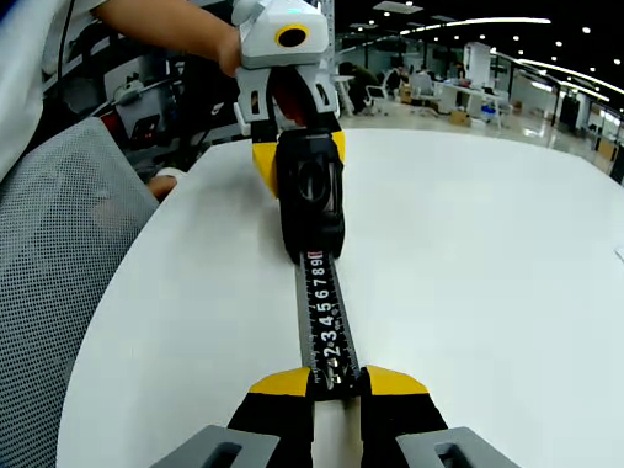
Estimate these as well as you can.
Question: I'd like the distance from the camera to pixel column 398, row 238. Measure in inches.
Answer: 8.7 inches

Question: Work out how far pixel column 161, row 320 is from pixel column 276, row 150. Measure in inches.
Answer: 6.2 inches

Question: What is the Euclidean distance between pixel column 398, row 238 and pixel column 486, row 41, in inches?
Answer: 253.4 inches

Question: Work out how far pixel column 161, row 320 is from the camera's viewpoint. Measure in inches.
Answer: 6.3 inches

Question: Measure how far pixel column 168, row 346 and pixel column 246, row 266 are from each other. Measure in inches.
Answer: 3.6 inches

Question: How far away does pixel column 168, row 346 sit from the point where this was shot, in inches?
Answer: 5.6 inches

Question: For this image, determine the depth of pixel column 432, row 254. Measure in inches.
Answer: 7.8 inches

